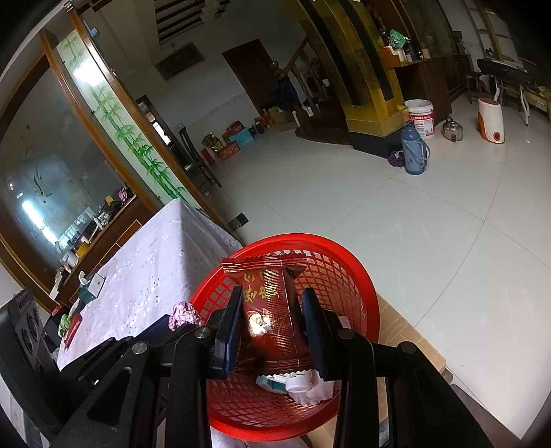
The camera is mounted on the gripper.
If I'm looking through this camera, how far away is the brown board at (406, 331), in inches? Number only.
9.6
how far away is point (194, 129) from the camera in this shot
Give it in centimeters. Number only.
385.2
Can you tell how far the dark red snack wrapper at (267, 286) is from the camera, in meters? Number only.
0.113
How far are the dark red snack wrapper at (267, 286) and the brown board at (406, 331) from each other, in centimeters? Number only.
26.5
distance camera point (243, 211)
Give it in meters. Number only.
2.050
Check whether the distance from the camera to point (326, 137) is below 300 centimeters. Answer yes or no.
yes
